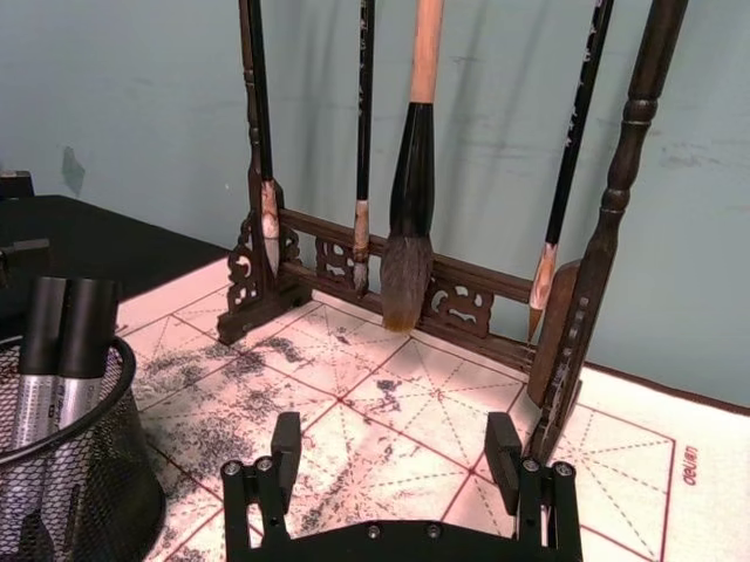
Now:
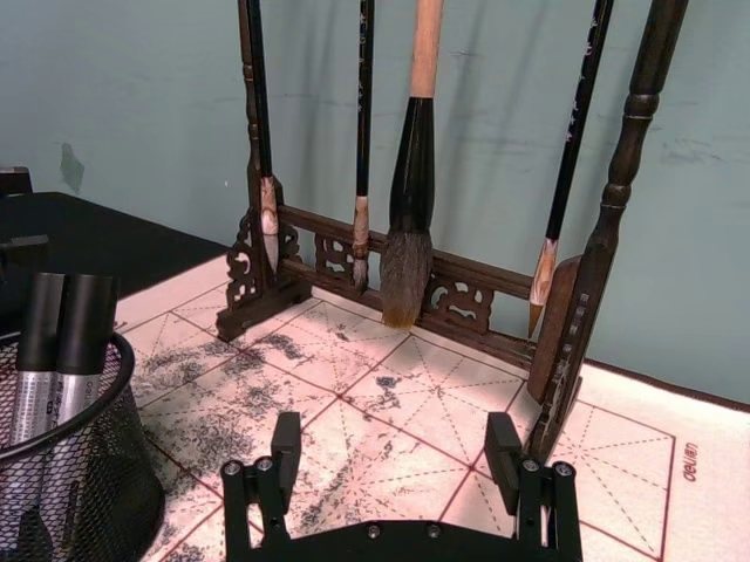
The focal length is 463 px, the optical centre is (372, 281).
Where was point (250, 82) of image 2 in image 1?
[251, 87]
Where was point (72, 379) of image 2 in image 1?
[73, 383]
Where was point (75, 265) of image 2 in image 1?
[76, 268]
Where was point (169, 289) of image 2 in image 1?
[170, 292]
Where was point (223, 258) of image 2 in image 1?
[223, 261]
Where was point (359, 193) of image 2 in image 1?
[359, 197]
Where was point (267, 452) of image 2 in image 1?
[267, 453]
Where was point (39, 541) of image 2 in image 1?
[40, 545]
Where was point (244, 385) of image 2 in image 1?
[245, 389]
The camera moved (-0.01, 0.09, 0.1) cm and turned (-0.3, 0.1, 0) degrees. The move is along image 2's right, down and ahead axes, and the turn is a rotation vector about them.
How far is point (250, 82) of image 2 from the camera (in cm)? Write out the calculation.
In image 1: (251, 87)
Lens distortion: small
Corrected for the turn = (251, 87) rotated by (0.3, -0.1, 0) degrees = (250, 84)
Shift in y = 84 − 82 = 2 px, too small to triangulate
Estimated depth ≈ 30.6 cm
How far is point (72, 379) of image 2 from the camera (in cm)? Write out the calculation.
In image 1: (73, 383)
Lens distortion: small
Corrected for the turn = (73, 383) rotated by (0.3, -0.1, 0) degrees = (72, 381)
Shift in y = 381 − 379 = 2 px, too small to triangulate
Estimated depth ≈ 18.5 cm
